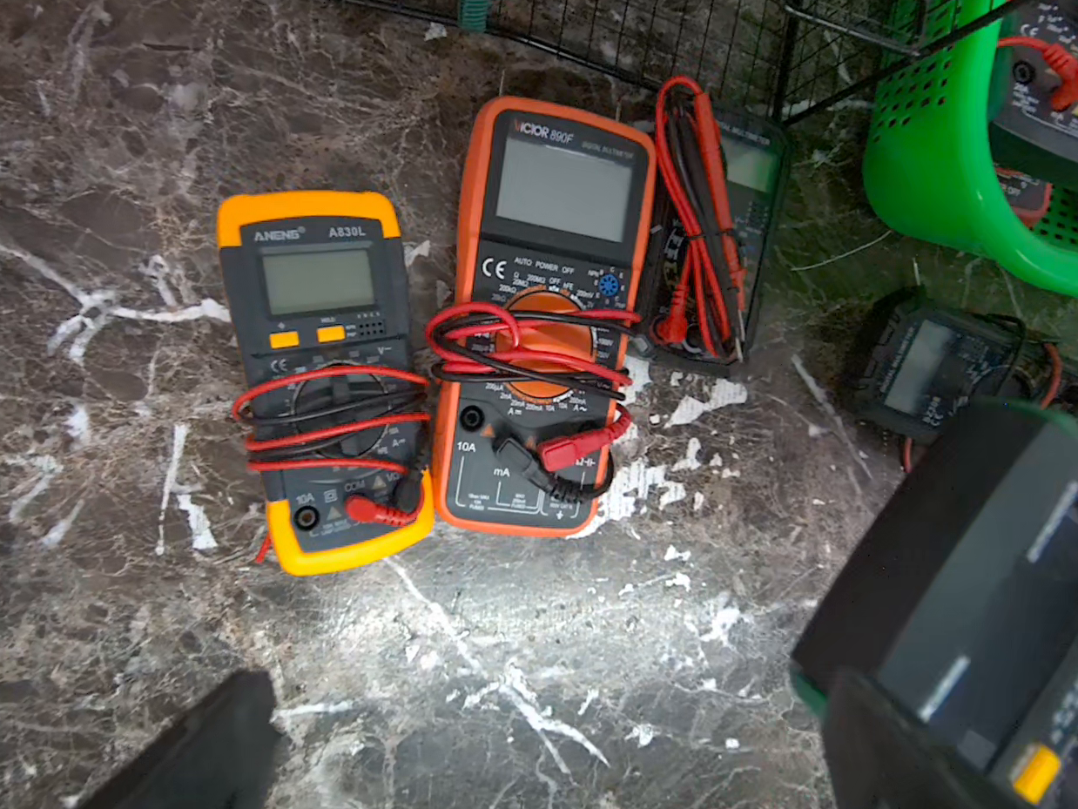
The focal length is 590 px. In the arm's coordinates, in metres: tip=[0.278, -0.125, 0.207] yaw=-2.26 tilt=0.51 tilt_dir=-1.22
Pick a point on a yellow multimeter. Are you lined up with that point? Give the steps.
Yellow multimeter: at (332, 406)
Spot straight below the gripper: (447, 488)
Error right in the image ≈ -0.044 m
Error up in the image ≈ 0.034 m
Image right, in the arm's axes = (cos(yaw), sin(yaw)) = (cos(-2.26), sin(-2.26)) = (-0.636, -0.772)
Image up, in the arm's axes = (-sin(yaw), cos(yaw)) = (0.772, -0.636)
Move = error right × image right + error up × image up = -0.044 × (-0.636, -0.772) + 0.034 × (0.772, -0.636) = (0.054, 0.012) m
New position = tip + move = (0.278, -0.125) + (0.054, 0.012) = (0.332, -0.113) m
Length of the move = √(0.054² + 0.012²) = 0.055 m
Lined up (within 0.02 m)? 0.055 ≥ 0.02, so no
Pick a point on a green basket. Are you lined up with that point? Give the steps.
Green basket: at (946, 177)
Spot straight below the gripper: (447, 488)
Error right in the image ≈ 0.198 m
Error up in the image ≈ 0.121 m
Image right, in the arm's axes = (cos(yaw), sin(yaw)) = (cos(-2.26), sin(-2.26)) = (-0.636, -0.772)
Image up, in the arm's axes = (-sin(yaw), cos(yaw)) = (0.772, -0.636)
Move = error right × image right + error up × image up = 0.198 × (-0.636, -0.772) + 0.121 × (0.772, -0.636) = (-0.033, -0.230) m
New position = tip + move = (0.278, -0.125) + (-0.033, -0.230) = (0.245, -0.355) m
Length of the move = √((-0.033)² + (-0.230)²) = 0.232 m
Lined up (within 0.02 m)? 0.232 ≥ 0.02, so no
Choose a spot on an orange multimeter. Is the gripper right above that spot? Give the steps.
Orange multimeter: at (541, 319)
Spot straight below the gripper: (447, 488)
Error right in the image ≈ 0.037 m
Error up in the image ≈ 0.065 m
Image right, in the arm's axes = (cos(yaw), sin(yaw)) = (cos(-2.26), sin(-2.26)) = (-0.636, -0.772)
Image up, in the arm's axes = (-sin(yaw), cos(yaw)) = (0.772, -0.636)
Move = error right × image right + error up × image up = 0.037 × (-0.636, -0.772) + 0.065 × (0.772, -0.636) = (0.027, -0.070) m
New position = tip + move = (0.278, -0.125) + (0.027, -0.070) = (0.305, -0.195) m
Length of the move = √(0.027² + (-0.070)²) = 0.075 m
Lined up (within 0.02 m)? 0.075 ≥ 0.02, so no
